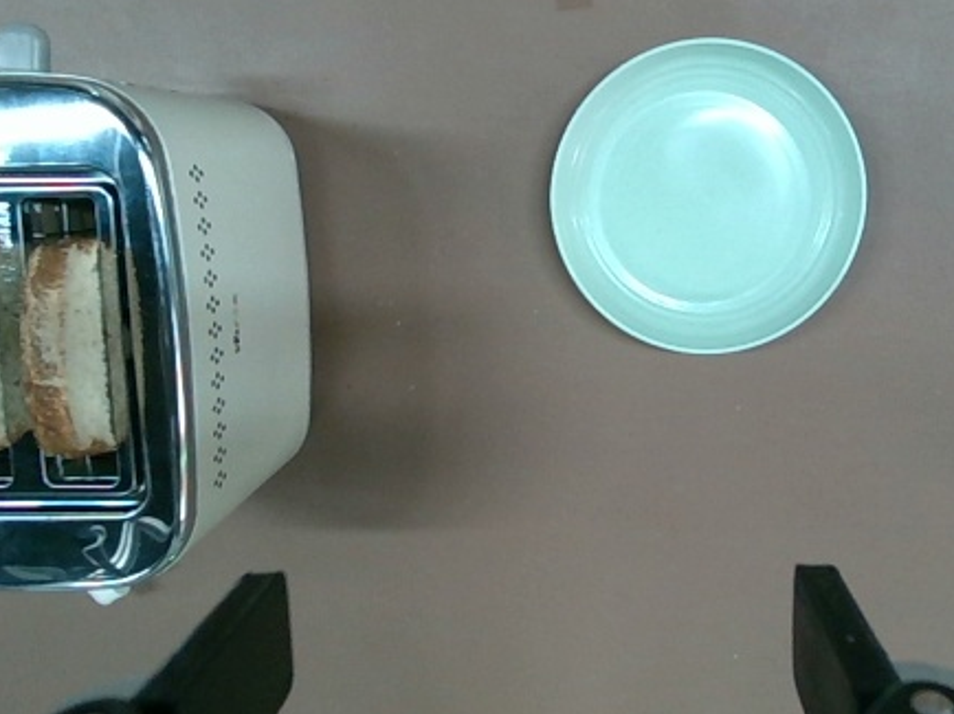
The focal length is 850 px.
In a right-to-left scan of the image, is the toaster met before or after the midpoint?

after

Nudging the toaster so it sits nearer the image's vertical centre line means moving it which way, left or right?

right

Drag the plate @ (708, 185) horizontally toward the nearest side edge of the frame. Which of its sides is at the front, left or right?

right

